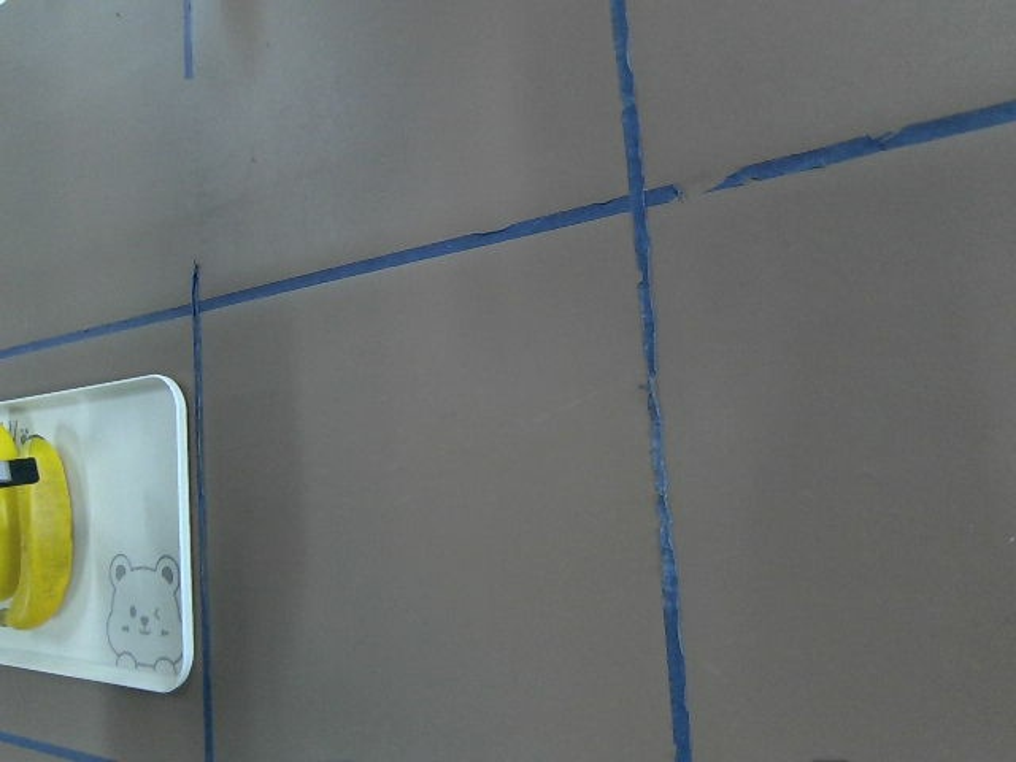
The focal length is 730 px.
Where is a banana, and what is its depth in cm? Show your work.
Pixel: (43, 500)
Edge pixels: (31, 628), (52, 446)
Apparent size = √((52 - 31)² + (628 - 446)²) = 183 px
Real size ≈ 17.0 cm
Depth = focal length × real size / apparent size = 730 × 17.0 / 183 = 67.8 cm
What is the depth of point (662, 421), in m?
0.418
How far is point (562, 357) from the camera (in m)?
0.452
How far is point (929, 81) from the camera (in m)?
0.358
